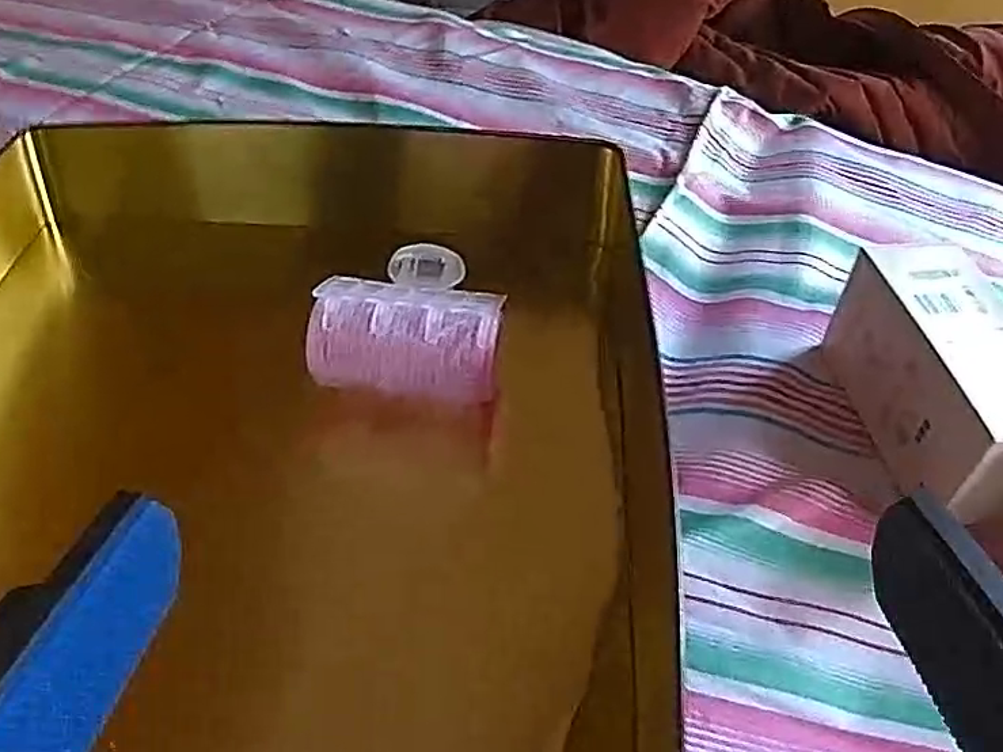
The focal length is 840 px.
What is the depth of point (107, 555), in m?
0.089
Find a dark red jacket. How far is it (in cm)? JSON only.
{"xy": [910, 78], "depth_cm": 55.7}
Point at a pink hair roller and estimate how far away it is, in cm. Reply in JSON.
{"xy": [407, 342], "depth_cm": 27.3}
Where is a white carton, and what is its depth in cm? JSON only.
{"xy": [937, 376], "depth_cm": 25.1}
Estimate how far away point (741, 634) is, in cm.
22.2
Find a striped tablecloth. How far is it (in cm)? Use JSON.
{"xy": [801, 661], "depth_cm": 21.4}
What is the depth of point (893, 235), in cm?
39.5
